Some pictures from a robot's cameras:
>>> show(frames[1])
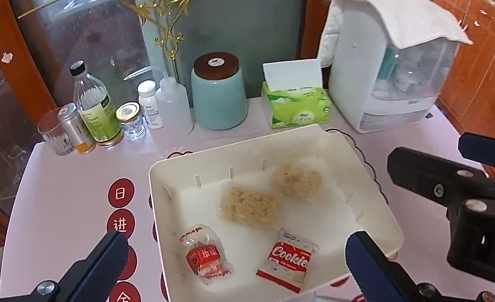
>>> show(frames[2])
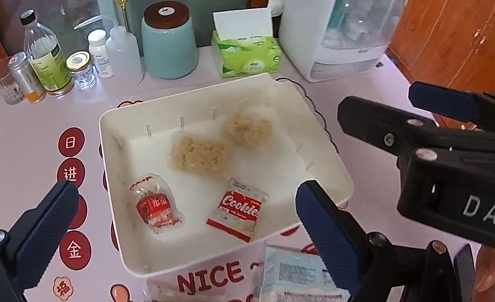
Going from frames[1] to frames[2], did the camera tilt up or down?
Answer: down
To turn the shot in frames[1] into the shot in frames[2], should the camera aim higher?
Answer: no
